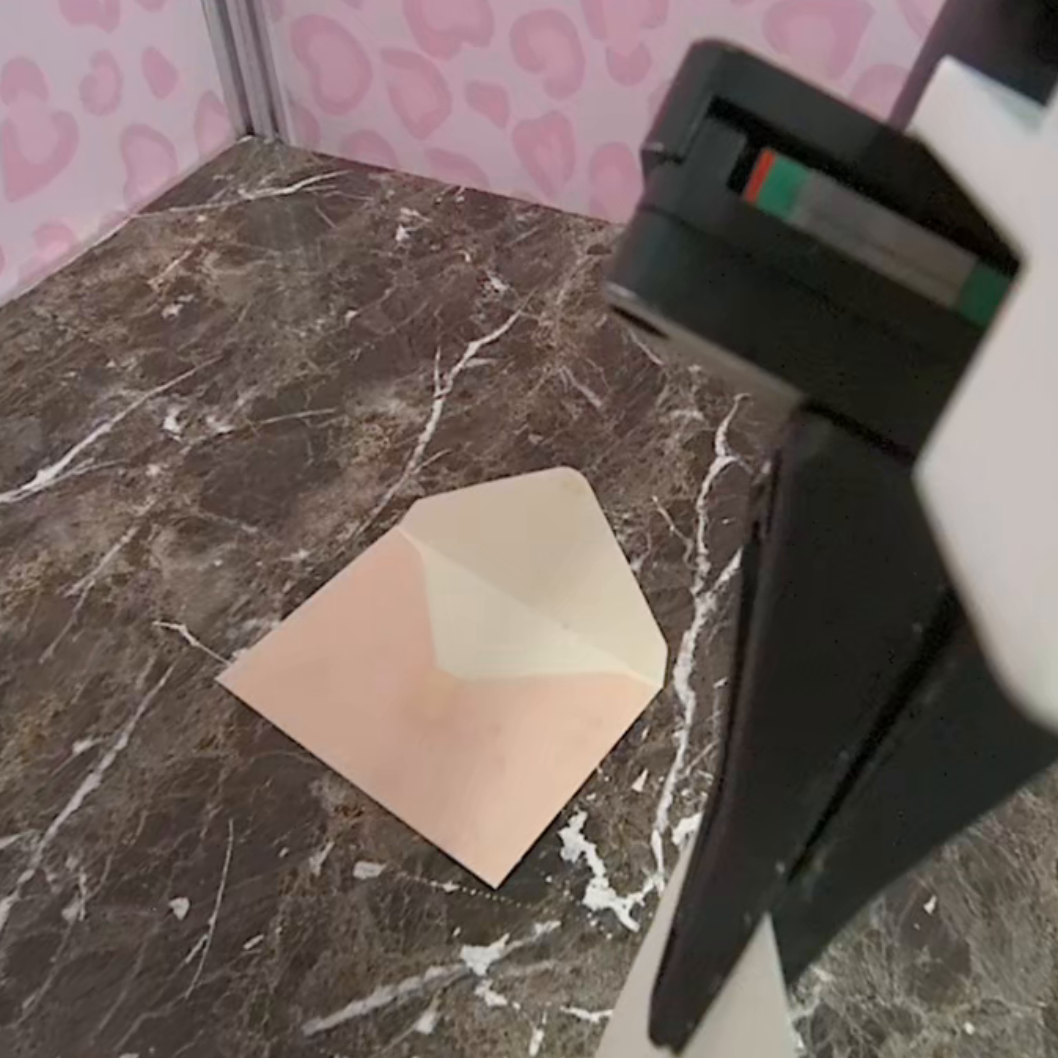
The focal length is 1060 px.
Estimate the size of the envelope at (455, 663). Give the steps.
True size ≈ 18.3 cm
Edge pixels: (355, 785), (594, 495)
Apparent size = √((594 - 355)² + (785 - 495)²) = 376 px
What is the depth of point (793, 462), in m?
0.109
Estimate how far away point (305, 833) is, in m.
0.414
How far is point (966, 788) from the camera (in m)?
0.114
